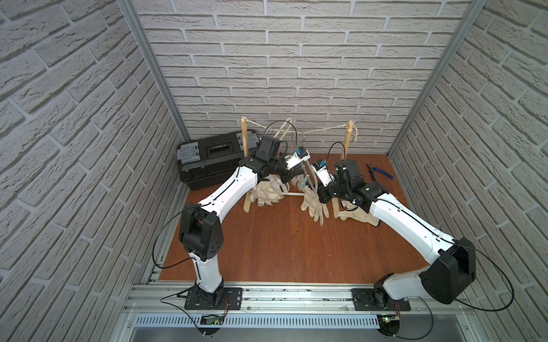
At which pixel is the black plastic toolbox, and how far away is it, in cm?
(207, 164), 95.0 cm
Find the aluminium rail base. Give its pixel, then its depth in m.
(303, 313), 0.727 m
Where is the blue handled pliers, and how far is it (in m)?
(372, 169), 1.140 m
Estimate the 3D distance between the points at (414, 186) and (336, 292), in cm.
66.2
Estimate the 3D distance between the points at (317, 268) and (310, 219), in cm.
21.3
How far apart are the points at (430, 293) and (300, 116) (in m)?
0.88
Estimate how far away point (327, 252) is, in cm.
87.1
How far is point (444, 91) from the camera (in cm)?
86.2
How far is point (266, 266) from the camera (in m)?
0.83
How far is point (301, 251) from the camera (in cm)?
87.2
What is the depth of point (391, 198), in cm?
54.1
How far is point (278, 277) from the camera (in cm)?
80.5
